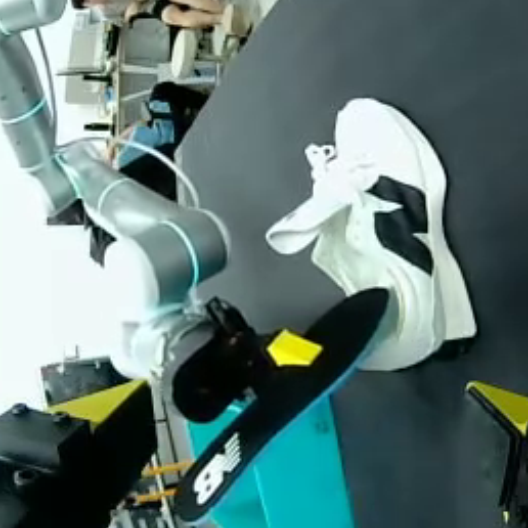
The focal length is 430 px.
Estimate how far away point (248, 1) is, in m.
2.601
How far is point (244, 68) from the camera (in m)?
0.835
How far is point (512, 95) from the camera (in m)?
0.346
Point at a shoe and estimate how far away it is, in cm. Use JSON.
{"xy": [369, 217], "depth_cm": 39.1}
